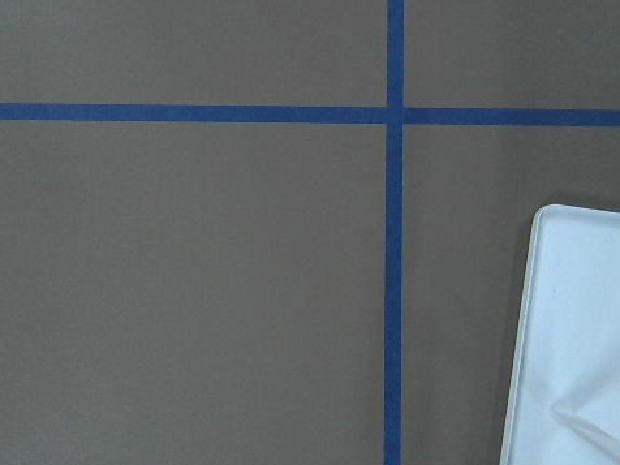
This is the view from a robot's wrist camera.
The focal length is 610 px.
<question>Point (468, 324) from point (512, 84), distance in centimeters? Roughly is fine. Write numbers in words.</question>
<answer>fifteen centimetres</answer>
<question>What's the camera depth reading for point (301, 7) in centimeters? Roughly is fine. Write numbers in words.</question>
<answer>thirty-six centimetres</answer>
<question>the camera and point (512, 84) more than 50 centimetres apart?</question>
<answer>no</answer>
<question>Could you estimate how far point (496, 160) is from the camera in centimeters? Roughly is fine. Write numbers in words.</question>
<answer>thirty-six centimetres</answer>
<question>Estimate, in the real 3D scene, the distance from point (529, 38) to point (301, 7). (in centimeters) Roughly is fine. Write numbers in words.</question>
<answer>fourteen centimetres</answer>
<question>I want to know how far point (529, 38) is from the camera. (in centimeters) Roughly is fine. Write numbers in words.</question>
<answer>thirty-six centimetres</answer>
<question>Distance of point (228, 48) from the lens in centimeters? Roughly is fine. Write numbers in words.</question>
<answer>thirty-six centimetres</answer>
